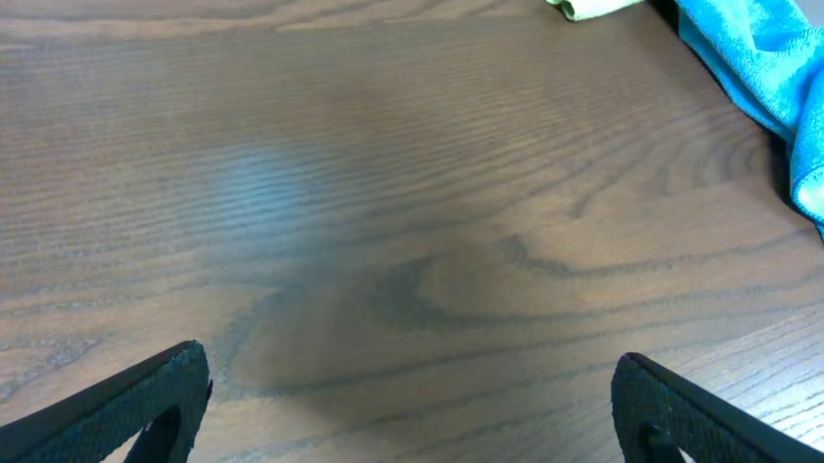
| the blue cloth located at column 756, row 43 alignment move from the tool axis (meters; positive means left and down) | -0.273, -0.070 |
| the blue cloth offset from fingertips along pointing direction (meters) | 0.289 |
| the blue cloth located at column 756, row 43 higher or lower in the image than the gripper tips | higher |
